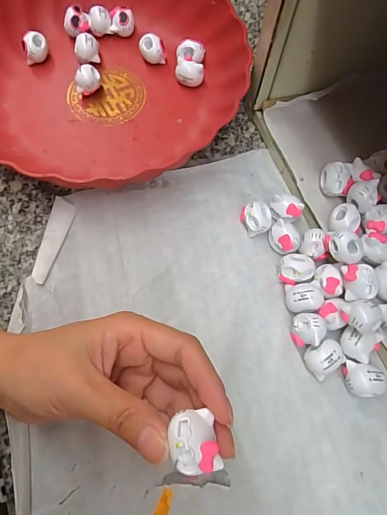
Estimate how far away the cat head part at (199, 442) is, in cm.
15.5
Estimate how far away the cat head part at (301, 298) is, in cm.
26.0
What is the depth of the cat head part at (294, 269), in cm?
26.8
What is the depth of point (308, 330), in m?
0.24
